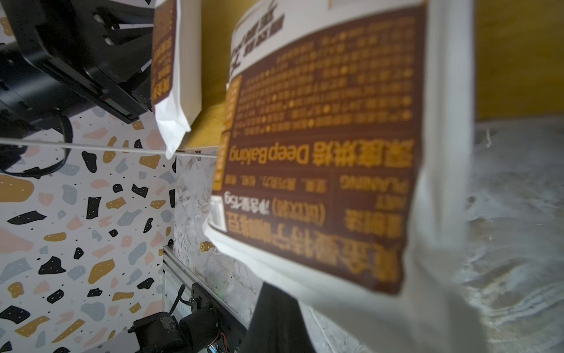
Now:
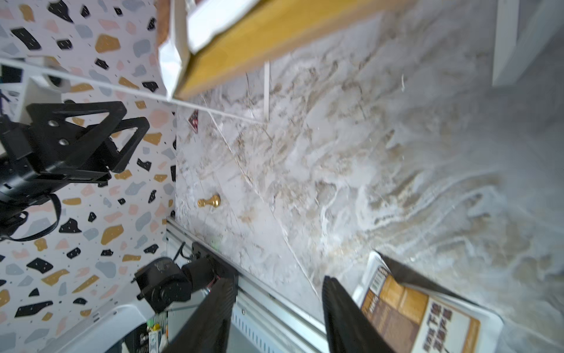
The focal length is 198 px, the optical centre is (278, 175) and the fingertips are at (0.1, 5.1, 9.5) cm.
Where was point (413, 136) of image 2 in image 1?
[507, 212]
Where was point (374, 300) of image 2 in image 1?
out of view
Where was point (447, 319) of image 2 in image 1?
out of view
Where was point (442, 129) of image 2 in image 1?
[558, 209]
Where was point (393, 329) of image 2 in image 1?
out of view
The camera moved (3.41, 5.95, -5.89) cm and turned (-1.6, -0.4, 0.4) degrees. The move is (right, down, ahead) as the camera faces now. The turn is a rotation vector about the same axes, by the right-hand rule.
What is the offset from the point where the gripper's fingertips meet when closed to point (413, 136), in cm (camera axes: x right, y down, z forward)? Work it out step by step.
Match in image 1: (507, 212)
Lens distortion: small
Corrected for the turn = (507, 212) rotated by (1.6, 0.4, -0.4) degrees = (509, 205)
Parallax in x = 509 - 413 = 96 px
Pixels from centre = 509 - 278 = 231 px
Depth = (focal length * move right - pixels from centre * move ahead) / parallax = (198 * 3.41 - 231 * (-5.89)) / 96 = (675.18 - (-1360.59)) / 96 = 2035.77 / 96 = 21.2 cm
Right of the camera ~ 14.5 cm
Down from the camera ~ -3.8 cm
From the fingertips = (right, down, depth) - fingertips = (14.5, -3.8, 21.2) - (0.1, 5.1, 9.5) = (14.4, -8.9, 11.7) cm
Would closing now pinch that exact spot? no
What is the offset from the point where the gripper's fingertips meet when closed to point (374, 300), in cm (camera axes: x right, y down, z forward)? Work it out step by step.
Match in image 1: out of view, so can't triangulate
Depth by eye ~ 21.4 cm
Right of the camera ~ 10.4 cm
Down from the camera ~ 12.7 cm
From the fingertips = (right, down, depth) - fingertips = (10.4, 12.7, 21.4) - (0.1, 5.1, 9.5) = (10.3, 7.6, 11.9) cm
Would closing now pinch that exact spot? no
